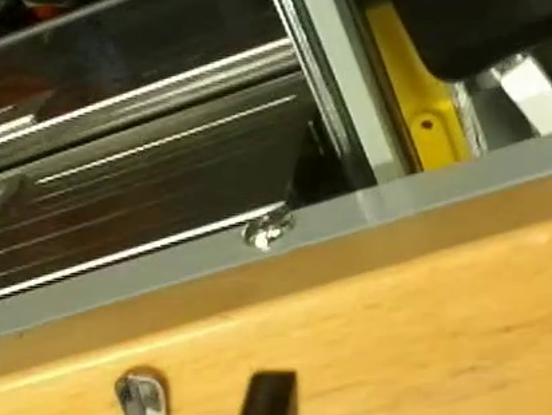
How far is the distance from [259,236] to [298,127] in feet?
0.359

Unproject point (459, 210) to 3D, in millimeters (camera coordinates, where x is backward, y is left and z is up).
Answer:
(-335, -64, -1)

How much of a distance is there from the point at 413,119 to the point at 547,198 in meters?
0.127

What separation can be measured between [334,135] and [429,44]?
54 millimetres

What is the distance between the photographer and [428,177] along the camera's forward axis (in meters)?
0.369

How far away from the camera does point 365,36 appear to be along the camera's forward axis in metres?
0.404

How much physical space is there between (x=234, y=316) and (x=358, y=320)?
0.042 m

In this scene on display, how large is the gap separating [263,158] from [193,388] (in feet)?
0.453

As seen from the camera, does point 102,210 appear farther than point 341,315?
Yes

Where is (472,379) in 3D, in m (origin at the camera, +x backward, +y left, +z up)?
(-0.330, -0.068, -0.059)

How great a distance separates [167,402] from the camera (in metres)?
0.353

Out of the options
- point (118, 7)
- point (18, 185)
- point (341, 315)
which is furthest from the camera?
point (118, 7)

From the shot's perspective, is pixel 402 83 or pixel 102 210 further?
pixel 102 210

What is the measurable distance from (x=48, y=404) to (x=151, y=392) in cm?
4.1

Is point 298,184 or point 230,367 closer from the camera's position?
point 230,367

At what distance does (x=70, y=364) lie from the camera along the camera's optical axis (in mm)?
353

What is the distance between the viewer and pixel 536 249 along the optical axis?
11.99 inches

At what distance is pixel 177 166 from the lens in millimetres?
490

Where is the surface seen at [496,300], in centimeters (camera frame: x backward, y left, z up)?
(-31.5, -7.2, -3.0)

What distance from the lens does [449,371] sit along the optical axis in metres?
0.330

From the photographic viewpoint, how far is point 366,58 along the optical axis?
39.9 cm

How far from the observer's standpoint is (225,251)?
0.379 m

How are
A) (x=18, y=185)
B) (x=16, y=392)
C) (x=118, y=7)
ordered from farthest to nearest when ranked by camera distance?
1. (x=118, y=7)
2. (x=18, y=185)
3. (x=16, y=392)
